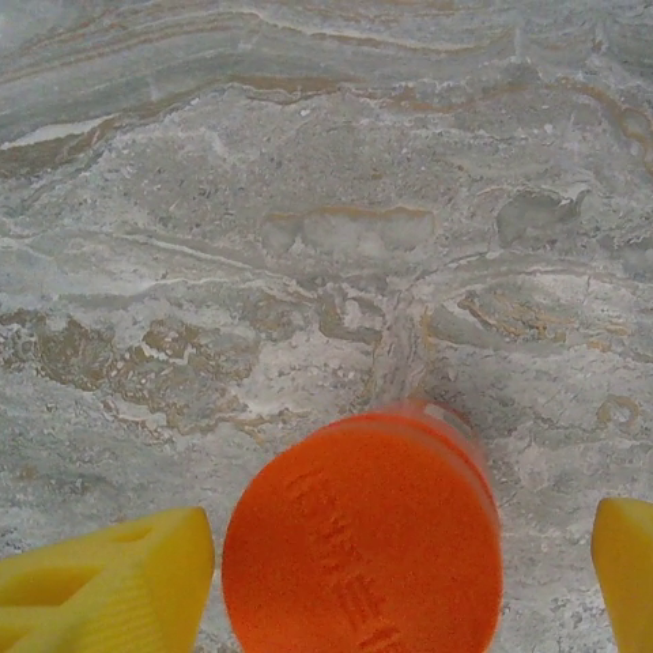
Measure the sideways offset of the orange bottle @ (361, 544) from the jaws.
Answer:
0.7 cm to the left
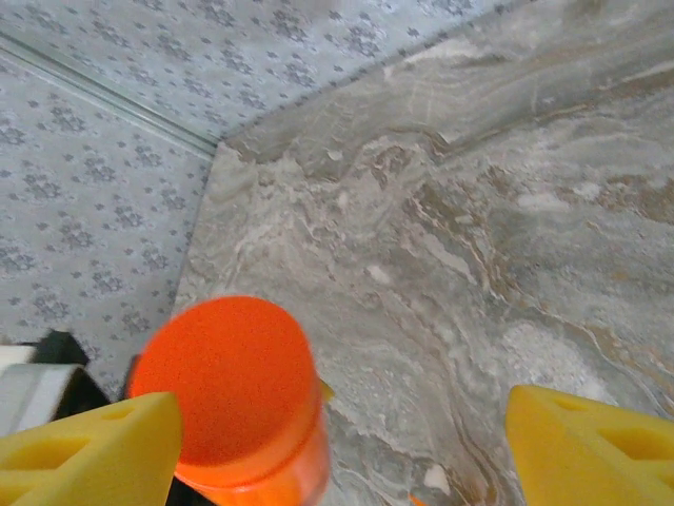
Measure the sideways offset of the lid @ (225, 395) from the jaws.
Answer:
3.0 cm to the left
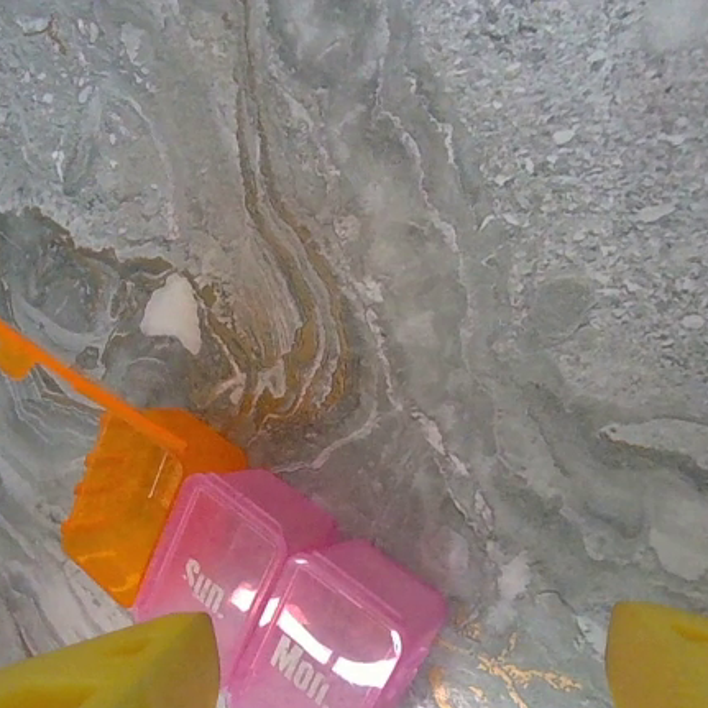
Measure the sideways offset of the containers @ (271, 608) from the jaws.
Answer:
2.6 cm to the left
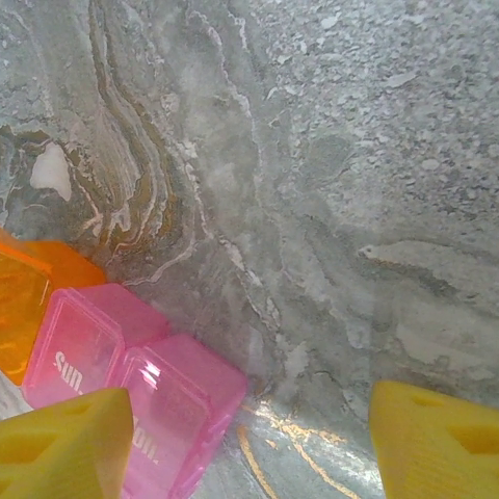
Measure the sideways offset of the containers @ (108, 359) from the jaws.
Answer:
3.6 cm to the left
